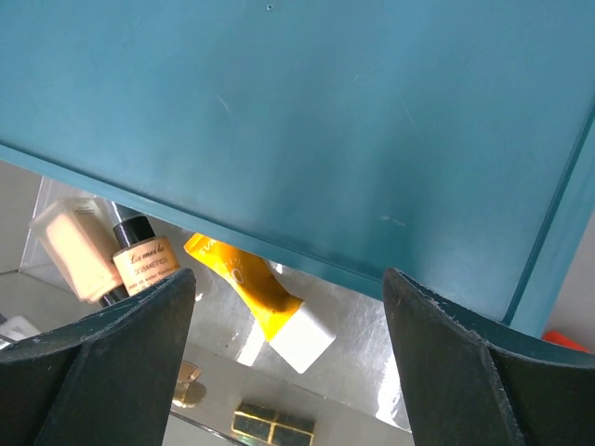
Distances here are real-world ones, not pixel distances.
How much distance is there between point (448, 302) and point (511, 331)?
21 millimetres

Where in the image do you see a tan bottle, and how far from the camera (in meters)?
(147,265), 0.231 meters

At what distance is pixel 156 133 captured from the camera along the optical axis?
184 mm

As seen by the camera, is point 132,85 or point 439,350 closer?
point 439,350

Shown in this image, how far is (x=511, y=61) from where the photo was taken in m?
0.158

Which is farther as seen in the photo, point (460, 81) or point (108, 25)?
point (108, 25)

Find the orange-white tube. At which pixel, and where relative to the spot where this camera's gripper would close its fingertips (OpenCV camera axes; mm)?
(251, 284), offset (-25, 16, 75)

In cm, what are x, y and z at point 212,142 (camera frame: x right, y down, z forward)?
(-4.2, -4.1, 18.0)

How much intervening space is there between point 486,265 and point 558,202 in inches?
1.57

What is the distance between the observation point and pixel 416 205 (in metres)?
0.166

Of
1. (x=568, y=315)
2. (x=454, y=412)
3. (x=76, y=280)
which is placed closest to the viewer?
(x=454, y=412)

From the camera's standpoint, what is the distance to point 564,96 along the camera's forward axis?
6.10 inches

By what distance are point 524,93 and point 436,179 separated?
0.172ft

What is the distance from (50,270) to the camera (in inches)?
11.00

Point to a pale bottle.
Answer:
[72,246]

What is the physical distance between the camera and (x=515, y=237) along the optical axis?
160 mm

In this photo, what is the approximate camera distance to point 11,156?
0.639 ft

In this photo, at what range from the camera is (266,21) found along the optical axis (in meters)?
0.173

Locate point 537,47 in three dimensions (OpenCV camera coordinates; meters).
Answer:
(0.104, -0.077, 0.156)

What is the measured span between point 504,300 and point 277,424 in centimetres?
25.0
